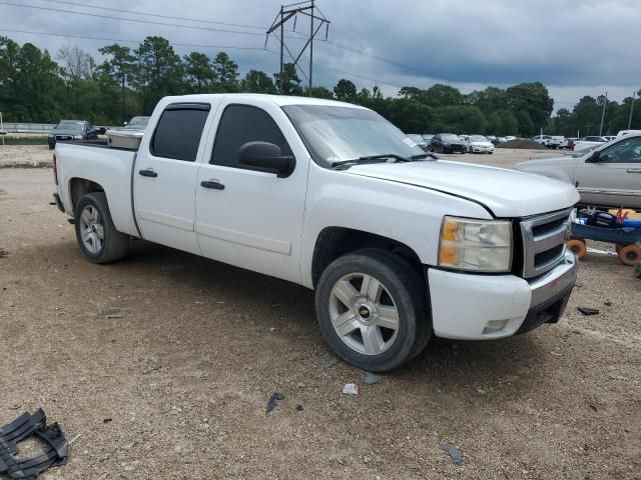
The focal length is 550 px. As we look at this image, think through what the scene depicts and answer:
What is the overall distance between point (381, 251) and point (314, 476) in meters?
1.50

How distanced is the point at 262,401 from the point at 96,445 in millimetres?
949

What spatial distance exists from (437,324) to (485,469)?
2.80 ft

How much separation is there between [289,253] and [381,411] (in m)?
1.34

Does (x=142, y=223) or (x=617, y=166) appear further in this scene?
(x=617, y=166)

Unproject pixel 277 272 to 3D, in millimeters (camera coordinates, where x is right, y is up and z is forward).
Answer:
(-326, -250, 4188)

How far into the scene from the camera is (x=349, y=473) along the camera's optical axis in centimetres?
270

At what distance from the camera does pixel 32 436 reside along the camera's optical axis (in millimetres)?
2883

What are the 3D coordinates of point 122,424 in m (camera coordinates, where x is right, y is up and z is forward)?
(-1.10, -1.03, 3.03)

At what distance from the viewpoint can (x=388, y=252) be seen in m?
3.60

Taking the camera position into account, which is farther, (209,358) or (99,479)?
(209,358)

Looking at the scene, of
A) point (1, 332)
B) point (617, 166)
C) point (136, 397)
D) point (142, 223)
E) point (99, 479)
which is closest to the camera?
point (99, 479)

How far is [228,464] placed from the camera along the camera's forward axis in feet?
8.95

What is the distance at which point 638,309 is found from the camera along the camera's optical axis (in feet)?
17.0

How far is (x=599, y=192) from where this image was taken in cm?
886

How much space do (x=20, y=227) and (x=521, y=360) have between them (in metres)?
7.40

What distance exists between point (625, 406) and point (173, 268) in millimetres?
4502

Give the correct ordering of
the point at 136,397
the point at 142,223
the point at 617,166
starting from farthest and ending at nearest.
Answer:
1. the point at 617,166
2. the point at 142,223
3. the point at 136,397

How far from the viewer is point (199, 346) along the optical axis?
4055 millimetres

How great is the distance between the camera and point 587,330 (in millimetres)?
4598

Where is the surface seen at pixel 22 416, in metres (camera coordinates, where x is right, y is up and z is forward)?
(-1.63, -0.97, 2.99)

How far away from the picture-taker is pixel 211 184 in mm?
4465

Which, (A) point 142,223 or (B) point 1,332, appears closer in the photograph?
(B) point 1,332
